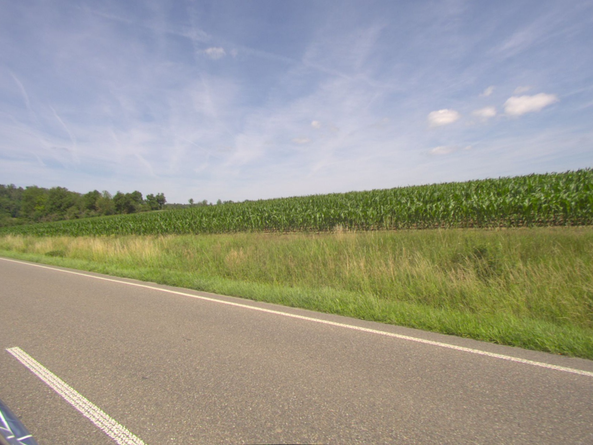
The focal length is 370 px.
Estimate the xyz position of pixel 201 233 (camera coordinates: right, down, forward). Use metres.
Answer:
(-4.69, 0.54, 18.21)

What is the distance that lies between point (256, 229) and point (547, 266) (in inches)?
430

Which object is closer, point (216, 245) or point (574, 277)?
point (574, 277)

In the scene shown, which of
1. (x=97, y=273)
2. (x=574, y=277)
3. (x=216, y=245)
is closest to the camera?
(x=574, y=277)

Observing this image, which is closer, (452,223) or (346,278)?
(346,278)

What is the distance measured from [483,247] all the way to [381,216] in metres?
4.38

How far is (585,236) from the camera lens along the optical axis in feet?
24.9

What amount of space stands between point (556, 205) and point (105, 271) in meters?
13.5

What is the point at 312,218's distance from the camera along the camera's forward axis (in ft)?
46.4

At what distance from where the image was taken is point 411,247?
9.69 meters

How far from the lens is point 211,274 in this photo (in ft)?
36.9

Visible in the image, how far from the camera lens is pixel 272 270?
10.7 metres

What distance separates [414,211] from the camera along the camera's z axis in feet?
38.5

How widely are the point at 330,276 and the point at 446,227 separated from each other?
460 cm

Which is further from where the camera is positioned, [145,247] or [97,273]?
[145,247]

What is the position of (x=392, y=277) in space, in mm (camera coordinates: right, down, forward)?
(2145, 1201, 8366)

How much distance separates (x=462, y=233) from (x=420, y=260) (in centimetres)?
153

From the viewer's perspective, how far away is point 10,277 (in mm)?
11777

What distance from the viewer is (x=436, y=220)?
12091 millimetres

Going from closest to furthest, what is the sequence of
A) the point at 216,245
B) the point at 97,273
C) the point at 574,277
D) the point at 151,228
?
the point at 574,277 → the point at 97,273 → the point at 216,245 → the point at 151,228

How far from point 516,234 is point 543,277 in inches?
67.5

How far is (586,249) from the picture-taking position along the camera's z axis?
24.2ft

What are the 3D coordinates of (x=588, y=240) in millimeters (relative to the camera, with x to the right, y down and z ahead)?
(5820, 356, 7521)
